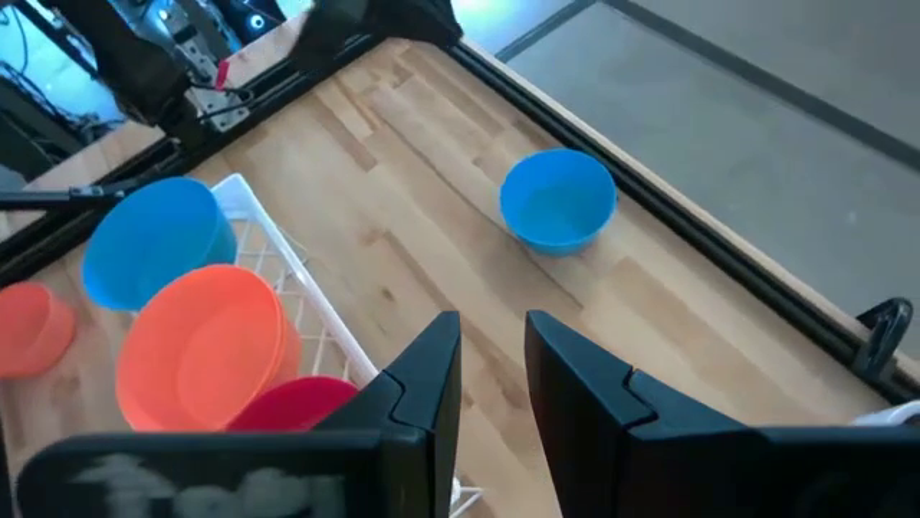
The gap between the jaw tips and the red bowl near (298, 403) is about 9 inches.
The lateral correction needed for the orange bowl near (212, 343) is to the left.
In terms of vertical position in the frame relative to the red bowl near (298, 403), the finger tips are further up.
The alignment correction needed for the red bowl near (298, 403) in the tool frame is 4 inches left and 5 inches down.
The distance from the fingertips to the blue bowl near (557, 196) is 17 inches.
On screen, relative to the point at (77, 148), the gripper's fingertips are lower.
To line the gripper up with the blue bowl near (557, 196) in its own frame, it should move 4 inches right and 3 inches down.
